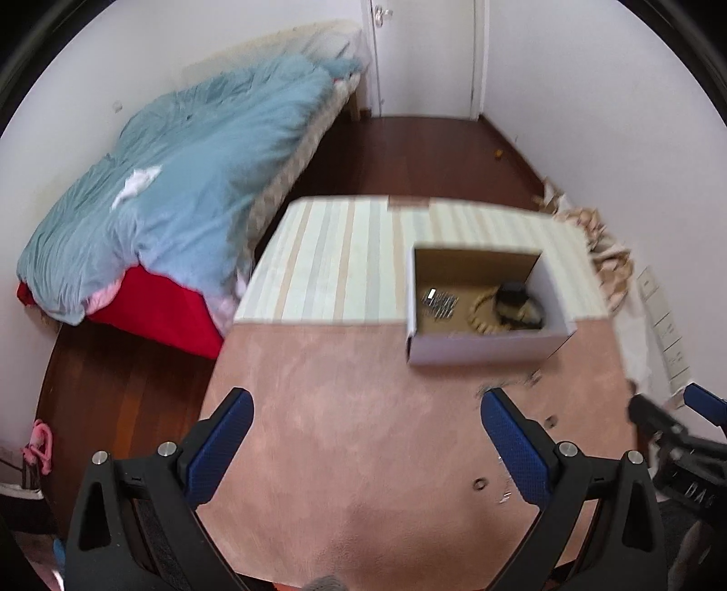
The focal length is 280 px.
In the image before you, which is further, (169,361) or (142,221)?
(169,361)

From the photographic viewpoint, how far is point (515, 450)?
73 mm

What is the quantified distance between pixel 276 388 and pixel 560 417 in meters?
0.340

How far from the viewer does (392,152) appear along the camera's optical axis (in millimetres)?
1515

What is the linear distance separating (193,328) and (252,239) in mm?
237

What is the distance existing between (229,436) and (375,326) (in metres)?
0.269

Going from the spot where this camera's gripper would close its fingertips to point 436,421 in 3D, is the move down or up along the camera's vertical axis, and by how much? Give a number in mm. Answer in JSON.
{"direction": "down", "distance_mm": 84}

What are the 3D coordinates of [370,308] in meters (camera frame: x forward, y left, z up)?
(0.358, -0.006, 0.001)

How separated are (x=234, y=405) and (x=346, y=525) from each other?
0.221 m

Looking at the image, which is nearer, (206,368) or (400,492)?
(400,492)

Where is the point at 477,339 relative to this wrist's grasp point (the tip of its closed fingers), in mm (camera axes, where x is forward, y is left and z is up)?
(119, -107, 5)

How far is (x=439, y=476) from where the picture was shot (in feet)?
0.779

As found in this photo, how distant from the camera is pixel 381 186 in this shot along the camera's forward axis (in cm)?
129.6

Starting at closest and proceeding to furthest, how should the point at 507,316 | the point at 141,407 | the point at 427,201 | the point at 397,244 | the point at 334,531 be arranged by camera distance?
the point at 334,531
the point at 507,316
the point at 397,244
the point at 427,201
the point at 141,407

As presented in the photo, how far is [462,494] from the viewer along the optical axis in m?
0.223

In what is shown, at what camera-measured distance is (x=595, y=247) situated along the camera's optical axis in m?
0.653

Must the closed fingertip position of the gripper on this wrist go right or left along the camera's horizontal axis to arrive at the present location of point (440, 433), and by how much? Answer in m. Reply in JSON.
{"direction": "right", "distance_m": 0.078}

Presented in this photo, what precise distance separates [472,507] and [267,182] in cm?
65.2

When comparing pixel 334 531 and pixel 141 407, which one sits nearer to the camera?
pixel 334 531

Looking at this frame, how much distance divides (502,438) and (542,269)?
0.951 ft

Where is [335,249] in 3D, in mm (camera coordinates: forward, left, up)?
(424, 47, 92)

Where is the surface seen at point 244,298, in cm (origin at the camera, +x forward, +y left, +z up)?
(38.4, 17.8, 1.5)

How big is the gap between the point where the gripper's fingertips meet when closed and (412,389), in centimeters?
17.9

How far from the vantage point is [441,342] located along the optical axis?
10.13 inches

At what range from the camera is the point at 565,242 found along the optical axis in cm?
40.5

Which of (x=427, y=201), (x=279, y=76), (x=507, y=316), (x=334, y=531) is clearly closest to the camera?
(x=334, y=531)

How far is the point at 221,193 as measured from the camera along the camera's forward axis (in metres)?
0.383
